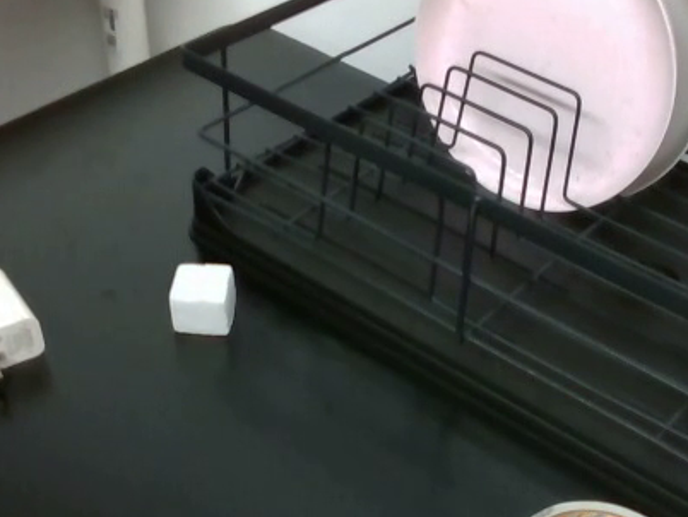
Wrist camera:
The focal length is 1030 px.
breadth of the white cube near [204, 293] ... 3.9 cm.
